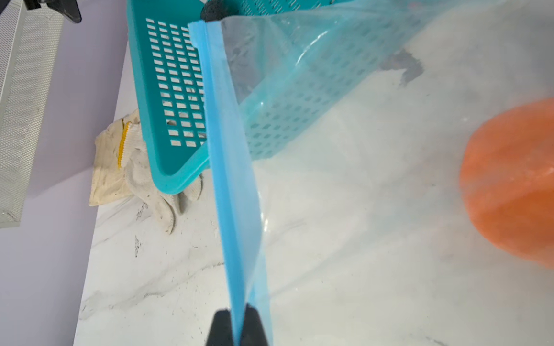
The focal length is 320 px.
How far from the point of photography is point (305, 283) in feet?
0.871

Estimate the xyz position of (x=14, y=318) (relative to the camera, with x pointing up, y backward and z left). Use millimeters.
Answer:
(-235, -525, 456)

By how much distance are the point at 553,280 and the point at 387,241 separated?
78mm

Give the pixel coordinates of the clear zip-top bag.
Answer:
[375,161]

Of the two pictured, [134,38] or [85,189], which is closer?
[134,38]

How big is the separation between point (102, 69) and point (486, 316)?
653mm

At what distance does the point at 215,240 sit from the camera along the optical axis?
0.342 m

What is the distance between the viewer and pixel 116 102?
0.609m

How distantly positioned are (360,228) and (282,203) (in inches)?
2.83

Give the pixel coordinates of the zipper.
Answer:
(227, 161)

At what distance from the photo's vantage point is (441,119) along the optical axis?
0.709 ft

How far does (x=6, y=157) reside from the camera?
379 millimetres

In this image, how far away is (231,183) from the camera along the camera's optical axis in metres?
0.092

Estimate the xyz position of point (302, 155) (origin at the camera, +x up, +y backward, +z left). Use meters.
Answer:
(0.015, -0.279, -0.020)

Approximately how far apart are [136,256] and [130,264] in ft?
0.060

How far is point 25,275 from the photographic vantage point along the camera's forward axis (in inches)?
20.87

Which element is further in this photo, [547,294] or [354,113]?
[354,113]

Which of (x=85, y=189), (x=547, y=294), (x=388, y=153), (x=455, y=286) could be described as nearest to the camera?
(x=547, y=294)

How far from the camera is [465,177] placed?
199mm
